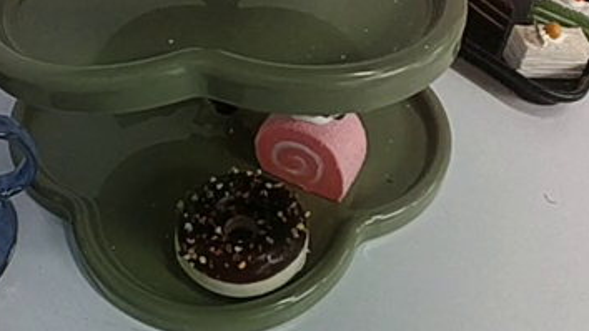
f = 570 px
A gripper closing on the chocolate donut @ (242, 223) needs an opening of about 6.5 cm.
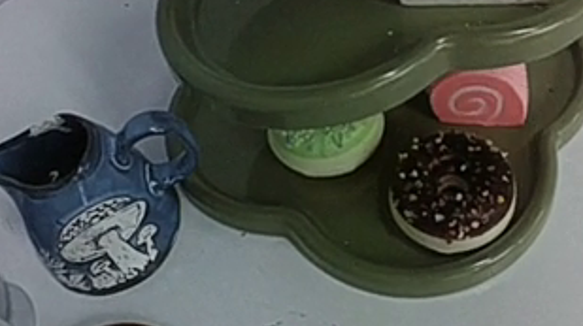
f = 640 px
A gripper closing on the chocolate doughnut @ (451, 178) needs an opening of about 6.7 cm.
